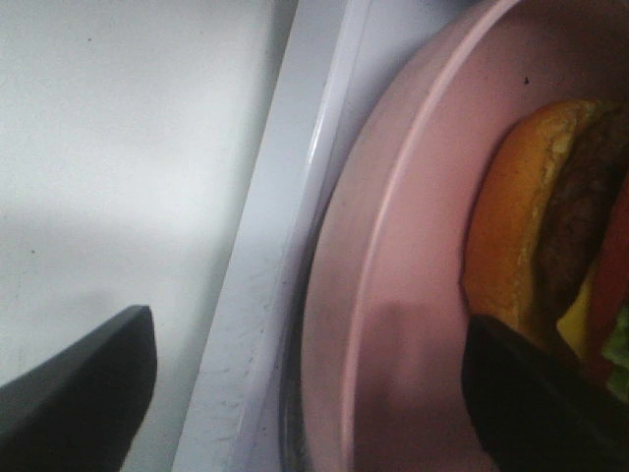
Input: Fingertips to the pink plate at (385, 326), what's the distance (millimeters)? A rough figure will do. Tell me briefly.
Output: 42 millimetres.
